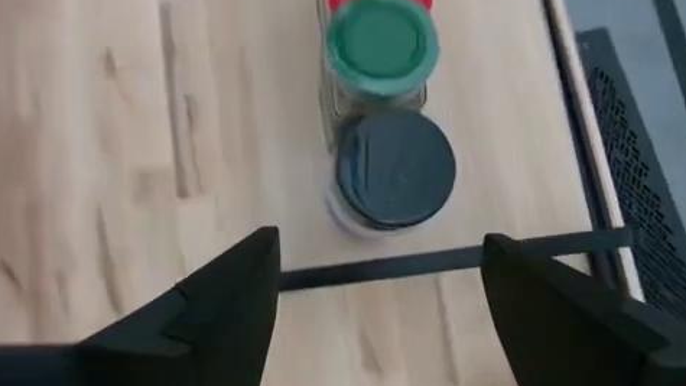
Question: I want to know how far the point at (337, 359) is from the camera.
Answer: Maybe 16.0 inches.

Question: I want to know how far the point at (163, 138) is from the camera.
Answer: Maybe 16.8 inches.

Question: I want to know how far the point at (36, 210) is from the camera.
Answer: Maybe 16.1 inches.

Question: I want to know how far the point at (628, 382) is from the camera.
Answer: Maybe 2.4 inches.

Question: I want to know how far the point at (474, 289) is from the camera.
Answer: Maybe 16.7 inches.

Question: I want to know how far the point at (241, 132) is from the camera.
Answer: Maybe 17.0 inches.

